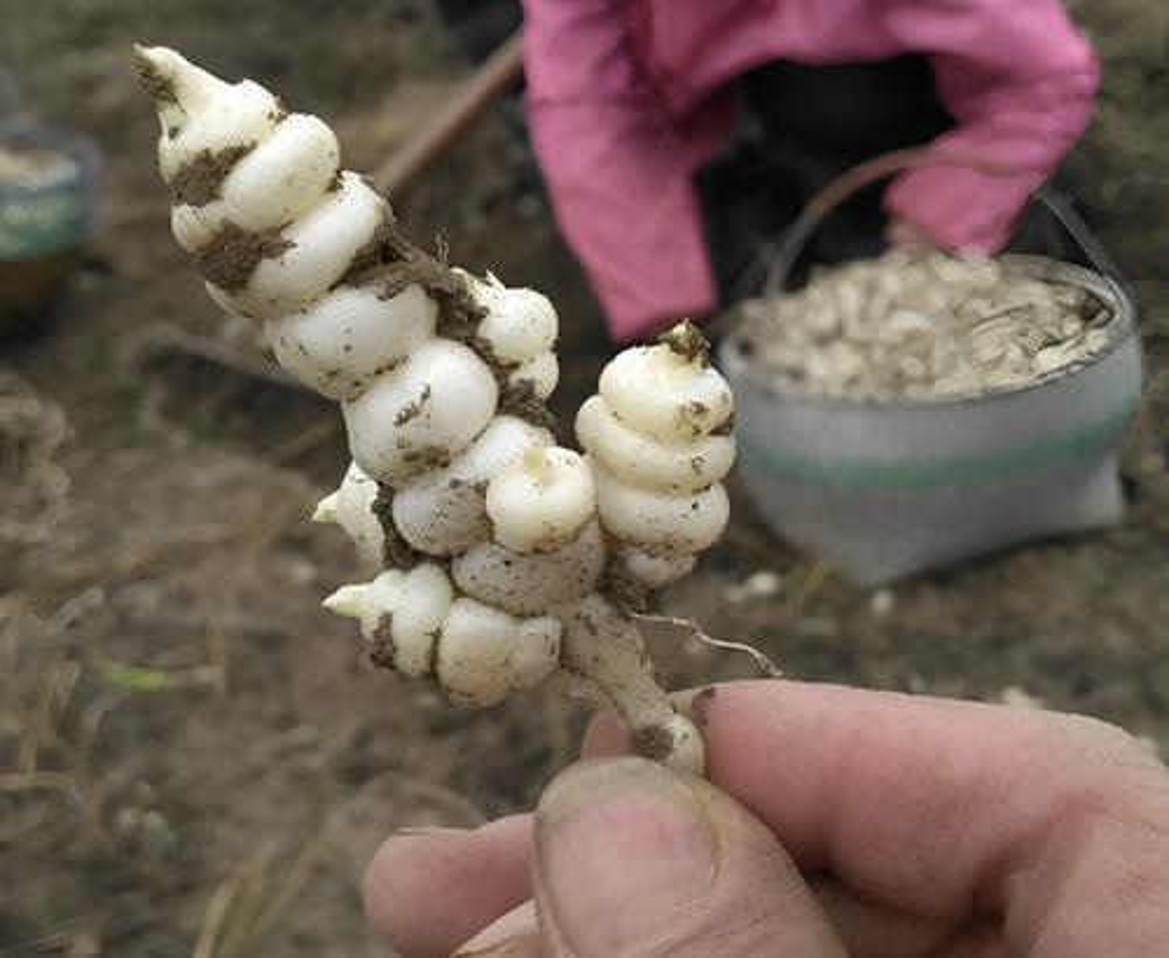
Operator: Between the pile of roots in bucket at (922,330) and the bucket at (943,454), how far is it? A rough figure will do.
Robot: ~0.2 m
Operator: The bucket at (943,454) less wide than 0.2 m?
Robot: no
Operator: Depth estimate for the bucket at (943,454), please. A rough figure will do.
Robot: ~2.0 m
